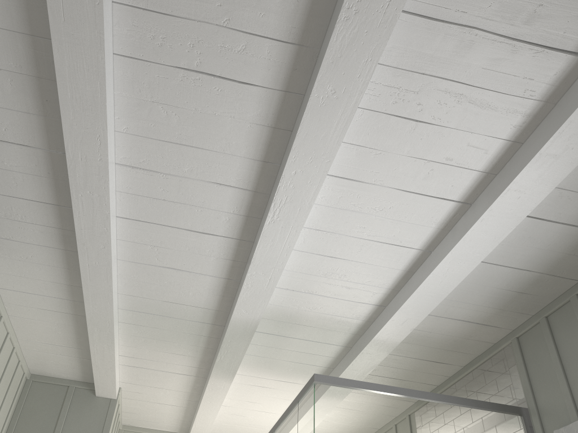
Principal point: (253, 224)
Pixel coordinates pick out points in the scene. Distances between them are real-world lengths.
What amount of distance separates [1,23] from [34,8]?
14 centimetres

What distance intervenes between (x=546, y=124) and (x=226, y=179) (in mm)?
1228

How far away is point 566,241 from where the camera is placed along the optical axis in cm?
229

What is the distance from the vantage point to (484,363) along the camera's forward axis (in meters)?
3.18

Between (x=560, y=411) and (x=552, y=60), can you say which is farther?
(x=560, y=411)

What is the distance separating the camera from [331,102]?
1.69 metres

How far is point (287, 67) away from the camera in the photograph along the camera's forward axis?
1.71 m

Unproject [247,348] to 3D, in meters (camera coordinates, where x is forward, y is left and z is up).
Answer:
(3.20, 0.04, -0.79)

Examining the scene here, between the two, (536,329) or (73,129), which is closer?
(73,129)

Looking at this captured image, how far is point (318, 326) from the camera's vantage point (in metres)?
3.10

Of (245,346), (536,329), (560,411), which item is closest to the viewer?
(560,411)

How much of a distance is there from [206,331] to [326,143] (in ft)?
6.09

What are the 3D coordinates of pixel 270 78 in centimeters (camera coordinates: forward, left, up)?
(174, -6, 51)

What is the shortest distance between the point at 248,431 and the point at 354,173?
3.58 metres

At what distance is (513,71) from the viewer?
165 centimetres

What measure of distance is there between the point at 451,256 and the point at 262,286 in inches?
37.0

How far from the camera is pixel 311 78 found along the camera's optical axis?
1.71 metres

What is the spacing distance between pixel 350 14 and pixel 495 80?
1.96 feet

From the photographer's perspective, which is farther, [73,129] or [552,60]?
[73,129]

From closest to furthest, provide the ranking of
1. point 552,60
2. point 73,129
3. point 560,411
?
point 552,60, point 73,129, point 560,411

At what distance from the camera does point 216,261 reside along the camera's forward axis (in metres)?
2.64

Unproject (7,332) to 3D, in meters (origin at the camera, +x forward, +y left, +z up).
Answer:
(3.42, 1.69, -0.74)

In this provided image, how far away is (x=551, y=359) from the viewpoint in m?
2.63
